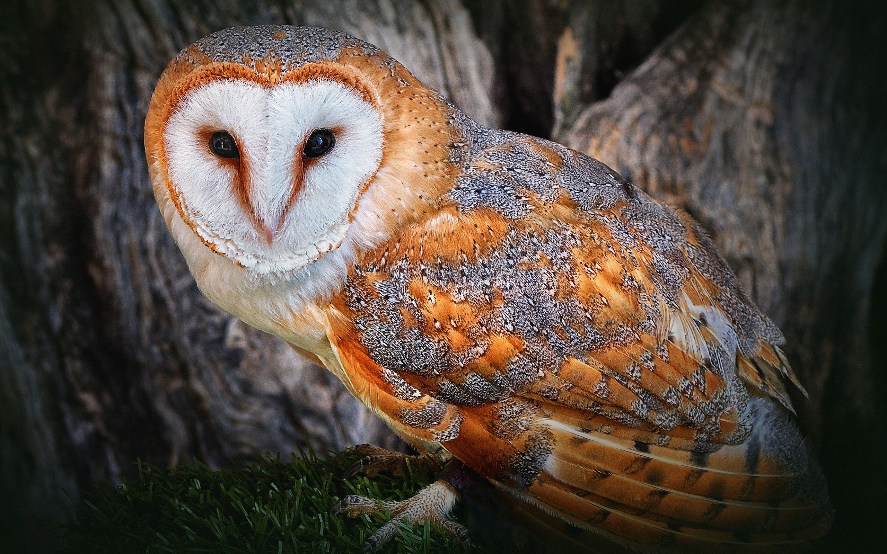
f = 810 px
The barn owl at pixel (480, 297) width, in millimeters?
I'd estimate 157 millimeters.
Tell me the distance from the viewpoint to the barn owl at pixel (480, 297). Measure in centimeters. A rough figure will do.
The camera is 29 centimeters from the barn owl at pixel (480, 297).
